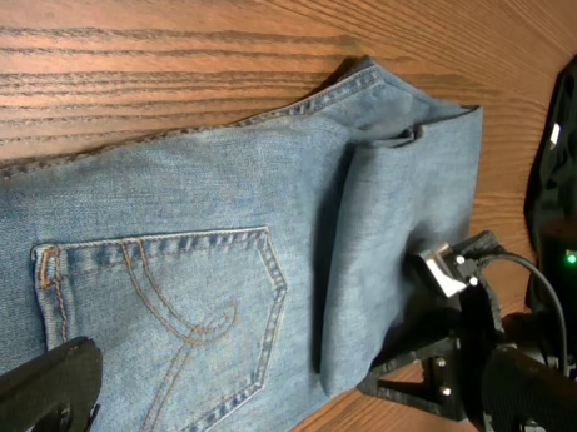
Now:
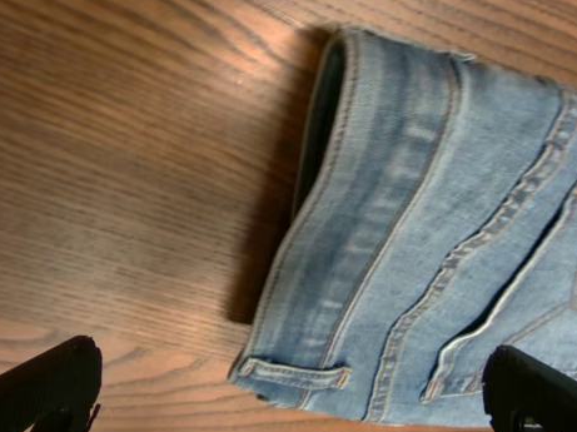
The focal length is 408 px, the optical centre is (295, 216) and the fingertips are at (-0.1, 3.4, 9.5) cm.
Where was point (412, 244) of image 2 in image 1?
out of view
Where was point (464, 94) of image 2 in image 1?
out of view
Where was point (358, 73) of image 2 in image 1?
out of view
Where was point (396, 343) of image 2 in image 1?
out of view
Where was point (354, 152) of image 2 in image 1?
out of view
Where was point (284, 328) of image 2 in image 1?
out of view
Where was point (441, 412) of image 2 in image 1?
out of view
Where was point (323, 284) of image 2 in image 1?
out of view
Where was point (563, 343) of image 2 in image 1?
[222, 371]
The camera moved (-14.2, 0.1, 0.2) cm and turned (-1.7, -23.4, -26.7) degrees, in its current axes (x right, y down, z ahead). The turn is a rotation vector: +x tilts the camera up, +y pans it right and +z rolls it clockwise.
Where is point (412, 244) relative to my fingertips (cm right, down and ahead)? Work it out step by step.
Match in image 1: out of view, so can't triangulate
Estimated depth ≈ 15.6 cm
Right of the camera = (x − centre x) × depth ÷ focal length = (412 − 295) × 15.6 ÷ 408 = 4.5 cm
Down from the camera = (y − centre y) × depth ÷ focal length = (244 − 216) × 15.6 ÷ 408 = 1.1 cm
From the fingertips = (right, down, depth) − fingertips = (4.5, 1.1, 15.6) − (-0.1, 3.4, 9.5) = (4.6, -2.3, 6.1) cm
If I closed now, would that point be between the fingertips? no
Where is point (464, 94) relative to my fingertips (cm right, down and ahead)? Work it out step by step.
Match in image 1: out of view, so can't triangulate
Estimated depth ≈ 13.0 cm
Right of the camera = (x − centre x) × depth ÷ focal length = (464 − 295) × 13.0 ÷ 408 = 5.4 cm
Down from the camera = (y − centre y) × depth ÷ focal length = (94 − 216) × 13.0 ÷ 408 = -3.9 cm
From the fingertips = (right, down, depth) − fingertips = (5.4, -3.9, 13.0) − (-0.1, 3.4, 9.5) = (5.5, -7.3, 3.5) cm
If I closed now, would that point be between the fingertips? no
